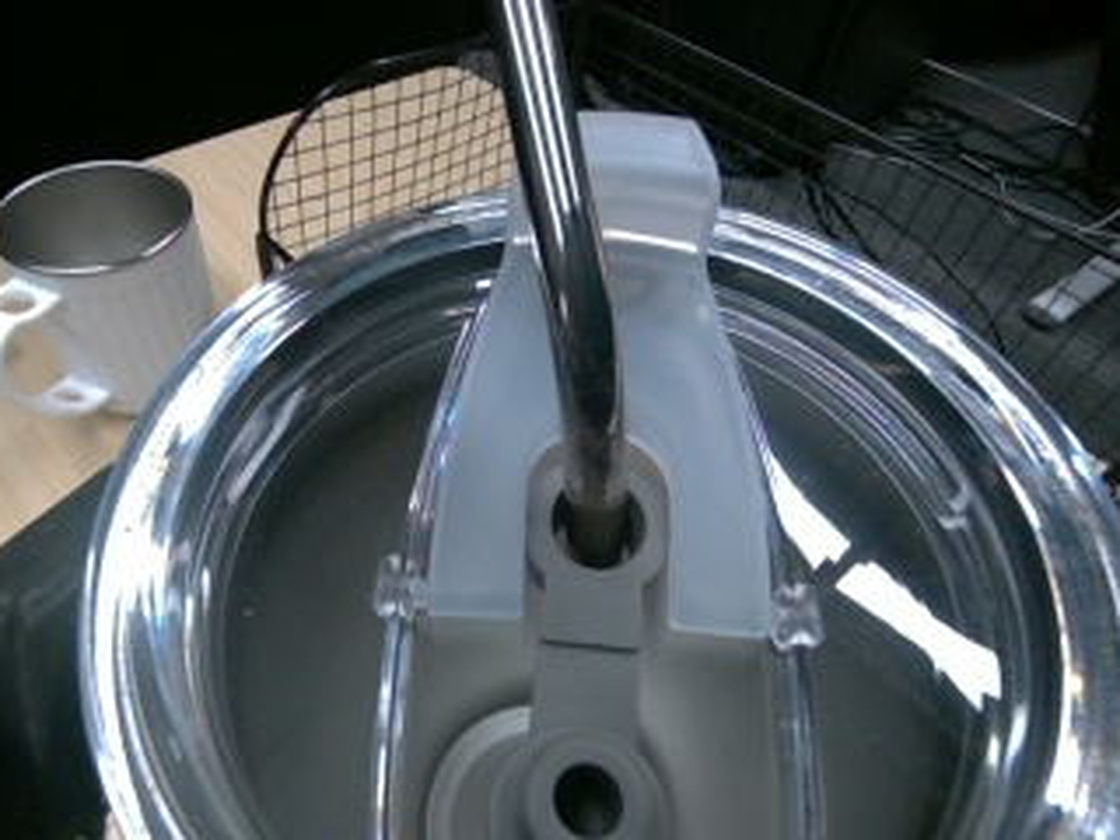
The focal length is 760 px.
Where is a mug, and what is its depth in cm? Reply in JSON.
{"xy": [92, 236], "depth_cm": 37.6}
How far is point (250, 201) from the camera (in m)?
0.528
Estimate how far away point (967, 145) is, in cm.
191.8
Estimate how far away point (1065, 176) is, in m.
1.836
